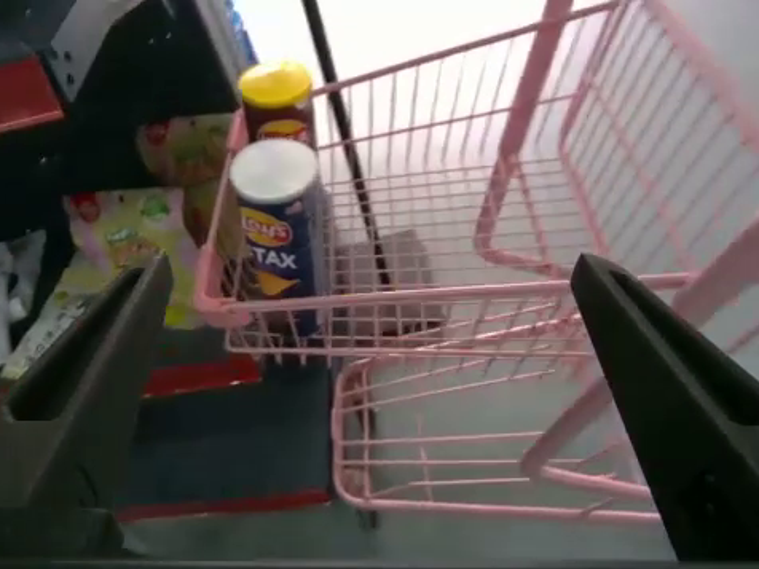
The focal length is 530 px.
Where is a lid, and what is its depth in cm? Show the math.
Pixel: (276, 80)
Endpoints: (240, 90), (310, 79)
Apparent size = sqrt((310 - 240)^2 + (90 - 79)^2) = 71 px
Real size: about 6.4 cm
Distance = focal length * real size / apparent size = 530 * 6.4 / 71 = 47.8 cm
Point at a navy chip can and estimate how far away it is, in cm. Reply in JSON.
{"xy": [273, 172], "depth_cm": 39.9}
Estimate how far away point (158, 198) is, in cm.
60.2
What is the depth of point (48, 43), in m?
0.345
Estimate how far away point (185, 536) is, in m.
1.015
